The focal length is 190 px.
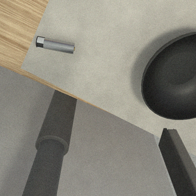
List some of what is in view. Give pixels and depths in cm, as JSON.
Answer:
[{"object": "bowl", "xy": [187, 76], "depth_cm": 39.9}, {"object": "battery", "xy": [55, 45], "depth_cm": 34.5}]

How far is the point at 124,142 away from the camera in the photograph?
0.962 m

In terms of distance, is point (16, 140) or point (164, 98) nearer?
point (164, 98)

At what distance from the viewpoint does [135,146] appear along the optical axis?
983 mm

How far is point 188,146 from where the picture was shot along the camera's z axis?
0.526m

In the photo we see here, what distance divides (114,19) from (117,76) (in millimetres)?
115

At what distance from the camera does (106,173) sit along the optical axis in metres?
0.757

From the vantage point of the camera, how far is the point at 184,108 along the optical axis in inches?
16.06

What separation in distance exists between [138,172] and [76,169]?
0.312 m

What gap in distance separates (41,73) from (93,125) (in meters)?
0.589

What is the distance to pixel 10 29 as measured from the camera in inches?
13.78

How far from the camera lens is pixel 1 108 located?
74.3 centimetres

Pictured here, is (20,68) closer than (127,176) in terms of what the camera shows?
Yes

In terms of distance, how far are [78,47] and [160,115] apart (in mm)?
216

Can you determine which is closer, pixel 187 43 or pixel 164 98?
pixel 187 43

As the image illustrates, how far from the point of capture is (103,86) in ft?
1.373

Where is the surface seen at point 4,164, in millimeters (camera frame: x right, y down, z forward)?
(-292, 208, 584)

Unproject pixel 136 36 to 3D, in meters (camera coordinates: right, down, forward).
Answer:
(0.073, -0.116, 0.357)
